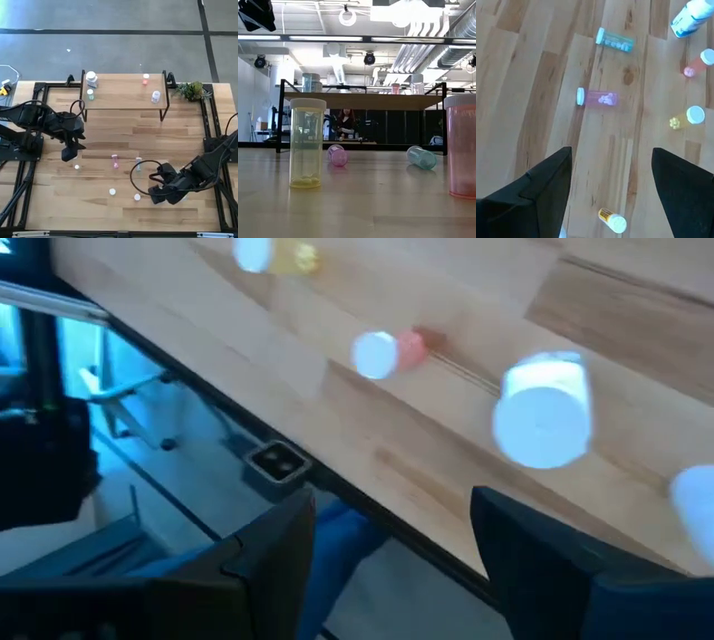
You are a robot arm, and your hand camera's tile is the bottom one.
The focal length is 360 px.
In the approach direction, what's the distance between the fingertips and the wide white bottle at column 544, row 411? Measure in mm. 54
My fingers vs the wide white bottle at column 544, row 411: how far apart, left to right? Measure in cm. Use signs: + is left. -6.8
